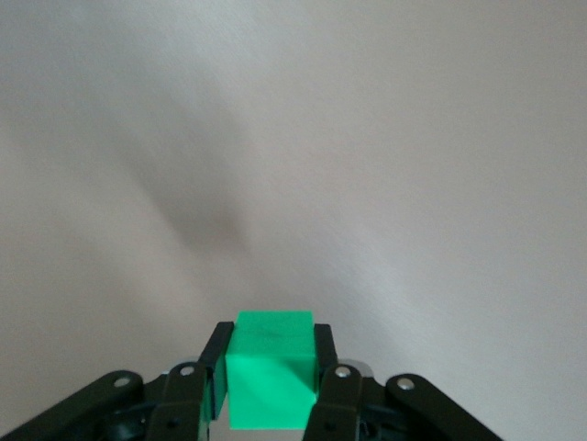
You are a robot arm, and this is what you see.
(1) The point at [326, 18] from the green cube near [271, 381], distance? If something is missing from the image, reply 'not visible'.
Solution: Around 20.2 cm, point to point.
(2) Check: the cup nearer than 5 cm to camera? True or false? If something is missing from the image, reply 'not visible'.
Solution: not visible
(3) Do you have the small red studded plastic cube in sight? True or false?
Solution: false
